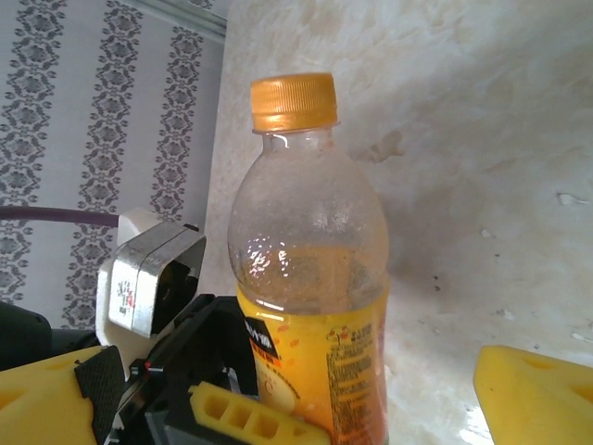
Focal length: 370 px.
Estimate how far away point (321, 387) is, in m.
0.141
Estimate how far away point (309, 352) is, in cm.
13.6
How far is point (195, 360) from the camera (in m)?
0.194
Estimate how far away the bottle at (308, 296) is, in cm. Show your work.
Real span ≈ 13.4 cm
Opposite edges: (308, 73), (308, 421)
Span in the image = 421 - 73 = 348 px
Depth = focal length × real span / span in the image = 370 × 13.4 / 348 = 14.2 cm
